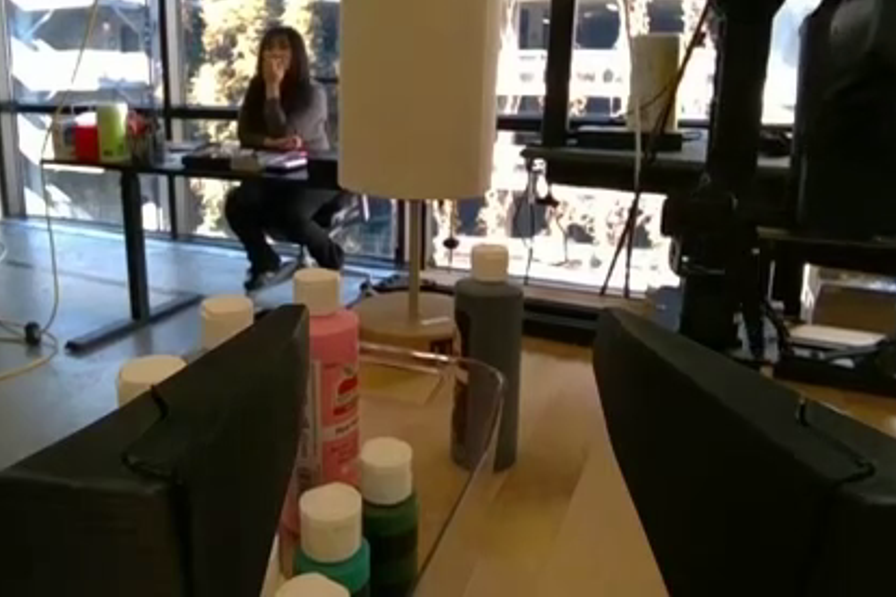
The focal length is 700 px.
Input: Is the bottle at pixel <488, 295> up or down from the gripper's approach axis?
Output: down
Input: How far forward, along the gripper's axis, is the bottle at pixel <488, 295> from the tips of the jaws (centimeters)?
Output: around 34.0cm
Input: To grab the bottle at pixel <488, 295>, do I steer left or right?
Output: right
